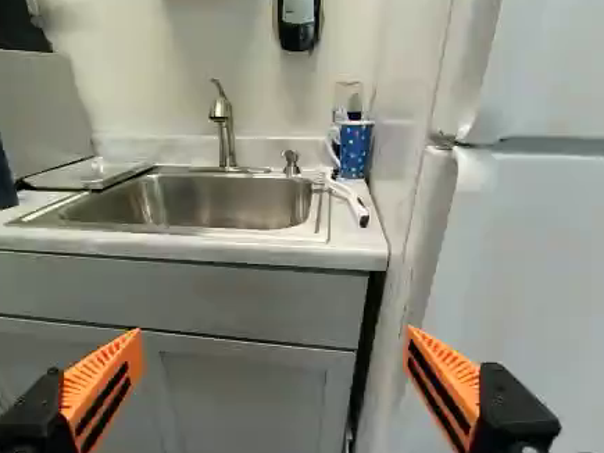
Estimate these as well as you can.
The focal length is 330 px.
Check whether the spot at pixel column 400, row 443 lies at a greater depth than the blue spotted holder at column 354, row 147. no
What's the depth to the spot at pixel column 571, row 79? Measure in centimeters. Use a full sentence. Seen from the camera, the spot at pixel column 571, row 79 lies at a depth of 30.5 cm.
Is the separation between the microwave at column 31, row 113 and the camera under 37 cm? no
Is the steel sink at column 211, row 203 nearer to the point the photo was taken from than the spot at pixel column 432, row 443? no
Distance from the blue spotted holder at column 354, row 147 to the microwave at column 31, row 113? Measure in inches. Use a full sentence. The actual distance between the microwave at column 31, row 113 and the blue spotted holder at column 354, row 147 is close to 33.2 in.
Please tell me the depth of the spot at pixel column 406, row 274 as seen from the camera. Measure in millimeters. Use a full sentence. In this image, the depth of the spot at pixel column 406, row 274 is roughly 404 mm.
